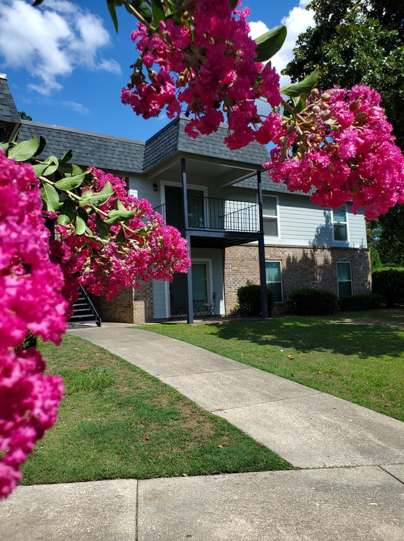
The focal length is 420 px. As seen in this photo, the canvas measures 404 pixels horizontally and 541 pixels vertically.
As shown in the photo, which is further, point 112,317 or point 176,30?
point 112,317

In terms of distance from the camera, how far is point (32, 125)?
12.3 meters

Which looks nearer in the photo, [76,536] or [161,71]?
[161,71]

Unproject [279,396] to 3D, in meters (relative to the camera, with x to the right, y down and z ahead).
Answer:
(1.02, 1.66, 5.55)

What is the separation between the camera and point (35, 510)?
307 centimetres

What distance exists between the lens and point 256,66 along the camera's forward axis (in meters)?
1.56

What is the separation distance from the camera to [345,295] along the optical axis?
19344 millimetres

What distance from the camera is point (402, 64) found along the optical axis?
1118cm

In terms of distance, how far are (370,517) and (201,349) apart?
5690mm

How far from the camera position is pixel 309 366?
23.5 ft

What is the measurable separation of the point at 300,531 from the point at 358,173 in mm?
2293

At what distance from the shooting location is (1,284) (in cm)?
80

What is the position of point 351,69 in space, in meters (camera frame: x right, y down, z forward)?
(3.98, -5.36, 11.20)

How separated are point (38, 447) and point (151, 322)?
9.96 metres

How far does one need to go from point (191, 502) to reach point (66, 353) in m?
5.08

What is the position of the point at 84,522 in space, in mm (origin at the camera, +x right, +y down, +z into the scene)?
(-805, 1733, 2893)

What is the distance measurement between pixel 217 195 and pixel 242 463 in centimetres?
1360

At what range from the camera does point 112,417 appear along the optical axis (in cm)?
478

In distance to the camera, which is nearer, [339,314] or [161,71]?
[161,71]

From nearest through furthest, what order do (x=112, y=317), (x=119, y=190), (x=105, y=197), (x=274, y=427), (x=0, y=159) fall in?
(x=0, y=159), (x=105, y=197), (x=119, y=190), (x=274, y=427), (x=112, y=317)

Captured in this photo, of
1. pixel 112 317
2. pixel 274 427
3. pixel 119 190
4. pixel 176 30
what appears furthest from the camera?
pixel 112 317

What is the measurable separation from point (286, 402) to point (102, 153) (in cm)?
1066

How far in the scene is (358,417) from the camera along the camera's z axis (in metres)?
4.89
